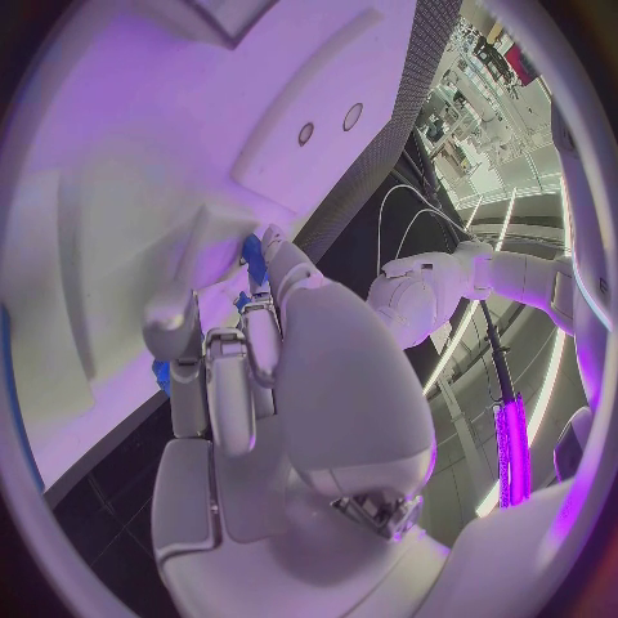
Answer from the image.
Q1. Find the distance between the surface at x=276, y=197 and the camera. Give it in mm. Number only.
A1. 116

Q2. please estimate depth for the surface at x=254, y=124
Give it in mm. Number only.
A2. 62

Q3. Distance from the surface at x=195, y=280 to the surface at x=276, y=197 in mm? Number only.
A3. 74

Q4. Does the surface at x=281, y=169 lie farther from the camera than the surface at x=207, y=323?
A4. no

